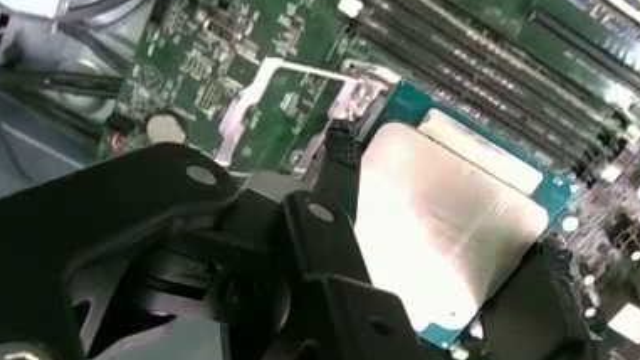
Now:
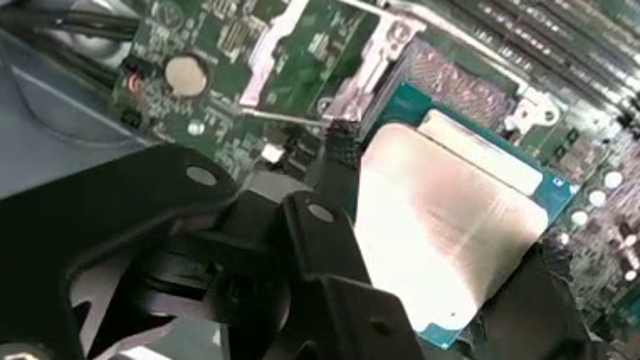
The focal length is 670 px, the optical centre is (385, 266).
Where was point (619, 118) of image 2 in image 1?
[573, 168]
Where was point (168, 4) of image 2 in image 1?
[148, 67]
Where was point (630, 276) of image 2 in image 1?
[590, 313]
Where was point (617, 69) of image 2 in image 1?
[570, 123]
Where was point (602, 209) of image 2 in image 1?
hidden
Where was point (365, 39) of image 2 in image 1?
[331, 99]
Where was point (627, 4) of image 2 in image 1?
[577, 63]
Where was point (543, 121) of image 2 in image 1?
hidden
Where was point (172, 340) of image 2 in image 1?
out of view
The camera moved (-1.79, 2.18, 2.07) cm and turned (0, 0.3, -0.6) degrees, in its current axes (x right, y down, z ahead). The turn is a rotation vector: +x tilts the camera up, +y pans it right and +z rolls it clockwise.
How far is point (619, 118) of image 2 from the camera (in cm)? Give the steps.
Same point in image 1: (573, 168)
Lens distortion: small
Corrected for the turn = (573, 168) rotated by (0, -0.3, 0.6) degrees = (570, 170)
Parallax in y = 170 − 118 = 52 px
Pixels from centre = 170 − 266 = -96 px
Depth = (focal length × move down − pixels from centre × move ahead) ÷ parallax = (670 × 2.18 − (-96) × 2.07) ÷ 52 = (1460.6 − (-198.72)) ÷ 52 = 1659.32 ÷ 52 = 31.9 cm
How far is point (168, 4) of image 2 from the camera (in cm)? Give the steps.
Same point in image 1: (148, 67)
Lens distortion: small
Corrected for the turn = (148, 67) rotated by (0, -0.3, 0.6) degrees = (146, 64)
Parallax in y = 64 − 4 = 60 px
Pixels from centre = 64 − 266 = -202 px
Depth = (focal length × move down − pixels from centre × move ahead) ÷ parallax = (670 × 2.18 − (-202) × 2.07) ÷ 60 = (1460.6 − (-418.14)) ÷ 60 = 1878.74 ÷ 60 = 31.3 cm
